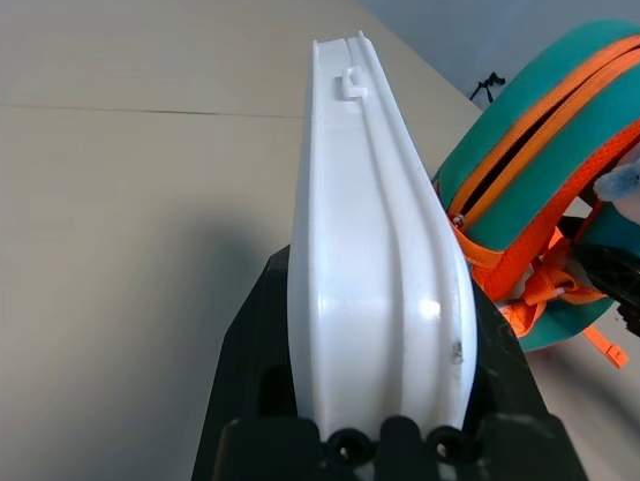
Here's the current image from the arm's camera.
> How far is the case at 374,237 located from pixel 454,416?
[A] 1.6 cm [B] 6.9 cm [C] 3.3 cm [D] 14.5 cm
[C] 3.3 cm
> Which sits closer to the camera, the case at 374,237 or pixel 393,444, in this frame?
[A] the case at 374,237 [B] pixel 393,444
[B] pixel 393,444
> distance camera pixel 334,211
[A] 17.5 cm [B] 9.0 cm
[B] 9.0 cm
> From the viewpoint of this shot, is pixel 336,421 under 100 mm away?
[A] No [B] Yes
[B] Yes
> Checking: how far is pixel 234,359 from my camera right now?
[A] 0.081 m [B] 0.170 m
[A] 0.081 m
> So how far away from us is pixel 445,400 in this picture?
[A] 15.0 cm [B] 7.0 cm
[B] 7.0 cm
